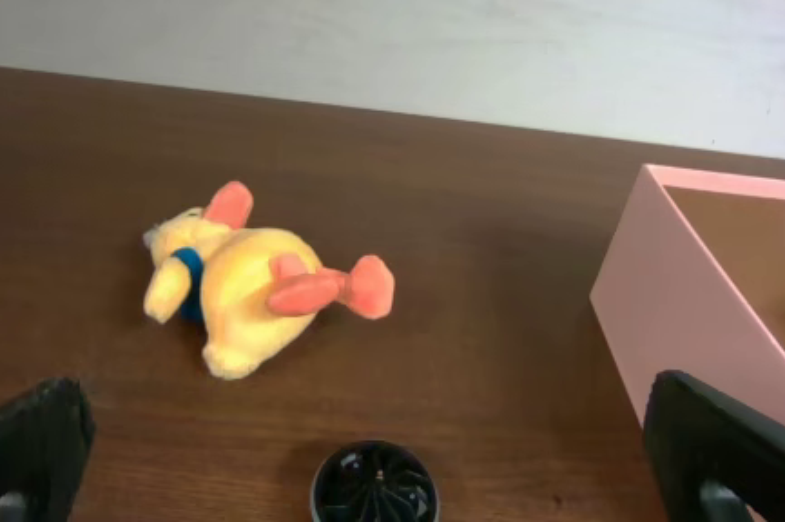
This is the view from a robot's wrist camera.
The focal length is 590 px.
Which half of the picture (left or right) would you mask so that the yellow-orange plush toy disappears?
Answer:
left
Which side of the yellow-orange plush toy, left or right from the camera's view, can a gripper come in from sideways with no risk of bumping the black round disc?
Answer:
left
